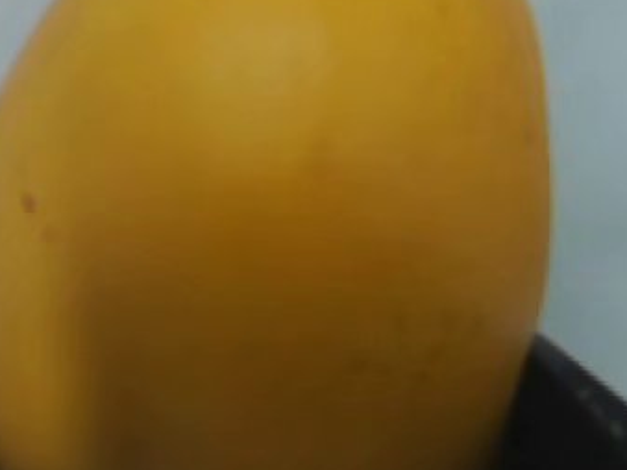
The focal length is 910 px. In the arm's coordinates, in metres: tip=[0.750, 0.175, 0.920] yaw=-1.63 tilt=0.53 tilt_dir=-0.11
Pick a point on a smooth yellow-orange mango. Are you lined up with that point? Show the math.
Smooth yellow-orange mango: pixel (250, 258)
Where the gripper would land: (244, 420)
Error right in the image ≈ -0.002 m
Error up in the image ≈ 0.019 m
Image right, in the arm's axes = (cos(yaw), sin(yaw)) = (cos(-1.63), sin(-1.63)) = (-0.059, -0.998)
Image up, in the arm's axes = (-sin(yaw), cos(yaw)) = (0.998, -0.059)
Move = error right * image right + error up * image up = -0.002 * (-0.059, -0.998) + 0.019 * (0.998, -0.059) = (0.019, 0.001) m
New position = tip + move = (0.750, 0.175) + (0.019, 0.001) = (0.769, 0.176) m
Length of the move = sqrt(0.019^2 + 0.001^2) = 0.019 m
Lined up (within 0.02 m)? 0.019 < 0.02, so yes
